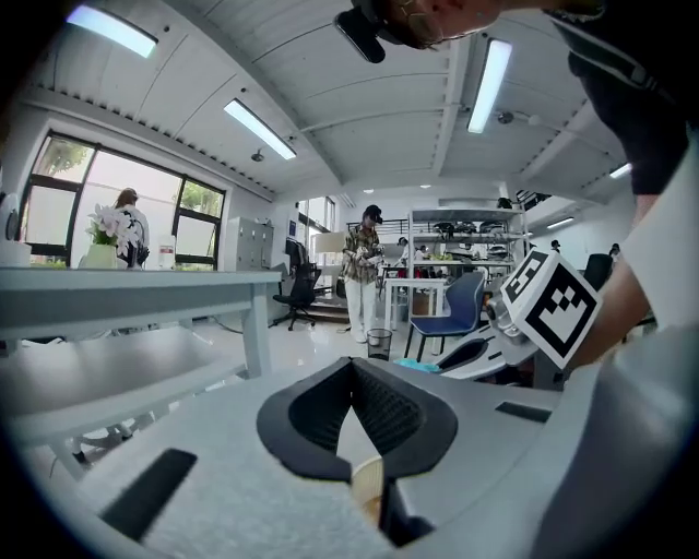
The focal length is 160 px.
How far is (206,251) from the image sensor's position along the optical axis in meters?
2.679

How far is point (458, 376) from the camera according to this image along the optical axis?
128 millimetres

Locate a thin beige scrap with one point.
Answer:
(365, 484)

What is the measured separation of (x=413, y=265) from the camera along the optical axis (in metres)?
2.391

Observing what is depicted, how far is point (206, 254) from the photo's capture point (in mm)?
2677

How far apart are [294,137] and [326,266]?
3.499 metres

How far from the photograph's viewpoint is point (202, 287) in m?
0.207

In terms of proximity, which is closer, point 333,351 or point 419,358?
point 419,358

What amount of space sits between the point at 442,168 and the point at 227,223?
4315 millimetres

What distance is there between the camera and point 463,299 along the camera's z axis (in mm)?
1075

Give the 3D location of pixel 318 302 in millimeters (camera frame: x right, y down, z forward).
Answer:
(-611, 517, 3322)

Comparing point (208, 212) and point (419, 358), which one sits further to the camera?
point (208, 212)

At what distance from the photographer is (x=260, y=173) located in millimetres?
2863

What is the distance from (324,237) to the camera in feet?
16.248

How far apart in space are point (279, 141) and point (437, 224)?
103.16 inches

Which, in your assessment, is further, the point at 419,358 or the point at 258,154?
the point at 258,154

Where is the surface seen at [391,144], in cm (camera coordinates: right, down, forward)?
(69.1, -213.5, 219.6)

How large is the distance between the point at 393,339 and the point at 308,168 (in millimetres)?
3349
